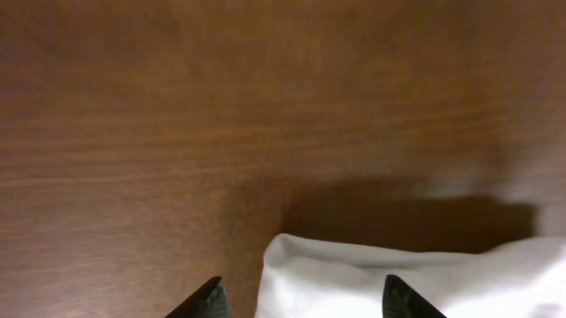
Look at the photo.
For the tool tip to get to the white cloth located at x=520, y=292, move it 5.1 in right, 2.9 in down and 2.8 in forward.
